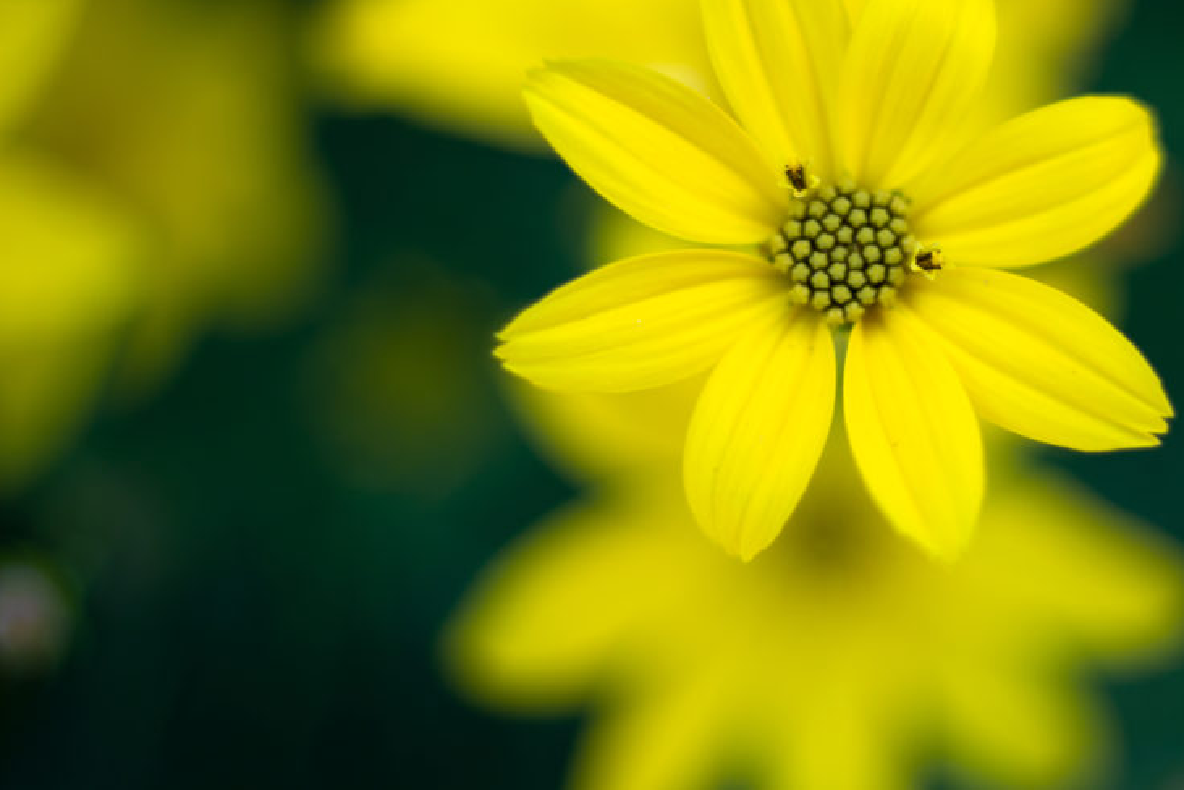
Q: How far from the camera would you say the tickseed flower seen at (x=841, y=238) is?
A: 5.9 in
